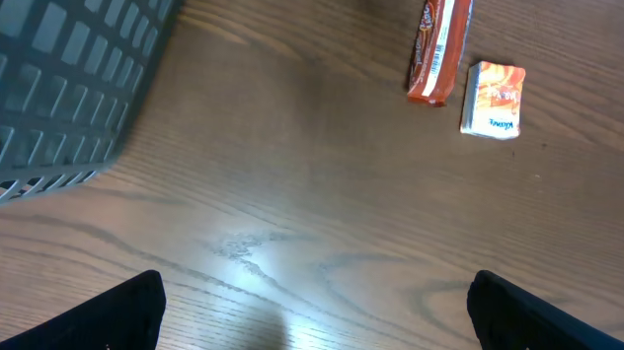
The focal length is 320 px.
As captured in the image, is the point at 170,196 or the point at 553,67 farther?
the point at 553,67

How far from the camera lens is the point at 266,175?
13.45 inches

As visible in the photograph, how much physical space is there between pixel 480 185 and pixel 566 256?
0.14m

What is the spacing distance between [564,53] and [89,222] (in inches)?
22.06

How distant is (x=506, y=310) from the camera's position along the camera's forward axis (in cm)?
7.6

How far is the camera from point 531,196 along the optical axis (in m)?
0.36

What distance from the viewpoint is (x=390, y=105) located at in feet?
1.15

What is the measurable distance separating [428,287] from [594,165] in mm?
247

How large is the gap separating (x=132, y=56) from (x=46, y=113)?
0.10 metres

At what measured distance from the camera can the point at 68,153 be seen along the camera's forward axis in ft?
0.78

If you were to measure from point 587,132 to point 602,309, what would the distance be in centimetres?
21.0

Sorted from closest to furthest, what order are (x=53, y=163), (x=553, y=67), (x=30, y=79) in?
(x=30, y=79) → (x=53, y=163) → (x=553, y=67)

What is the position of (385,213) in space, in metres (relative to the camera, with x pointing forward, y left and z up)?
(0.352, -0.081, -0.042)

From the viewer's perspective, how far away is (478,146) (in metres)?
0.36

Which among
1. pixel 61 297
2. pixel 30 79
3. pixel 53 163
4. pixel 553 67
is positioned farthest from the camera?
pixel 553 67

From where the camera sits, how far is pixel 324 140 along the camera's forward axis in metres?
0.35

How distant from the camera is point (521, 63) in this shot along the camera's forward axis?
1.196ft

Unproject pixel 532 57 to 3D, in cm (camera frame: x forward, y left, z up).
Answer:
(36.6, -25.7, 13.7)

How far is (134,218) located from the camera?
33.2cm

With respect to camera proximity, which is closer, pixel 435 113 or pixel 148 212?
pixel 148 212

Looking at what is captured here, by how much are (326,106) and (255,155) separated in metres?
0.09

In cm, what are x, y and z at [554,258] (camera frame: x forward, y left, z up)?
(36.6, -28.3, -9.8)

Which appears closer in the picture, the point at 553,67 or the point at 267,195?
the point at 267,195
